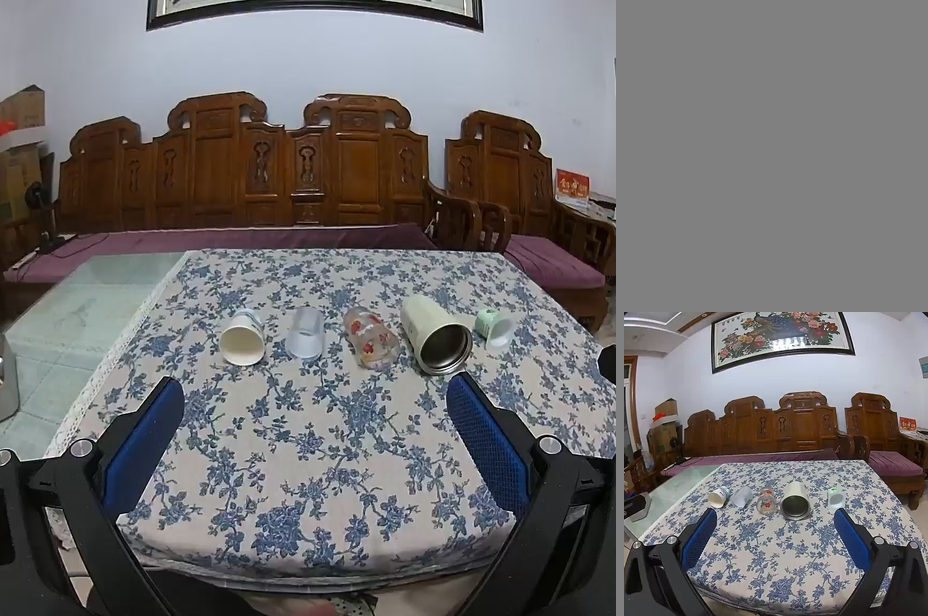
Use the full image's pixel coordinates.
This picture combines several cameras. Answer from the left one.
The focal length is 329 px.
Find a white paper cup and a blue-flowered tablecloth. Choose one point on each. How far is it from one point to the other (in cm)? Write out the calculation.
White paper cup: at (243, 337), depth ≈ 48.3 cm
Blue-flowered tablecloth: at (317, 428), depth ≈ 38.8 cm
Gap across the image ≈ 15.2 cm
Depth gap = 48.3 - 38.8 = 9.5 cm
Total distance = √(gap across the image² + depth gap²) = √(15.2² + 9.5²) = 17.9 cm
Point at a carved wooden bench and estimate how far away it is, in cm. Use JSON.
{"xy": [263, 188], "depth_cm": 152.5}
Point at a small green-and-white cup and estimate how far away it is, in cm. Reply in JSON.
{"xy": [494, 327], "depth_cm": 51.5}
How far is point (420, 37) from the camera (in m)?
1.273
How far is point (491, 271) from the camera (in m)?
0.831
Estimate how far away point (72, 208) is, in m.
1.522
